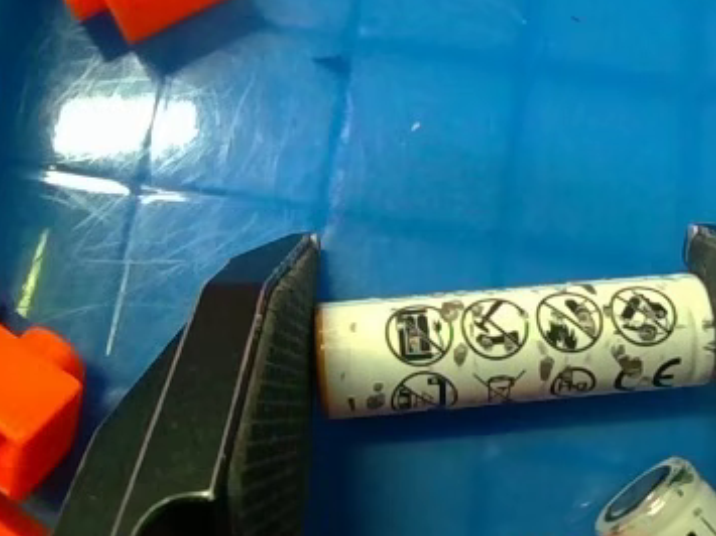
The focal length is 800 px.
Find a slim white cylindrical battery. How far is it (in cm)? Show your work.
Location: (610, 335)
Edge pixels: (320, 362), (711, 326)
Size in pixels = sqrt((711 - 320)^2 + (362 - 326)^2) = 393 px
Actual size: about 4.6 cm
Distance = focal length * actual size / size in pixels = 800 * 4.6 / 393 = 9.4 cm
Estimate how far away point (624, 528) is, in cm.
9.3
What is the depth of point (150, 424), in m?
0.07
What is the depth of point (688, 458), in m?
0.10
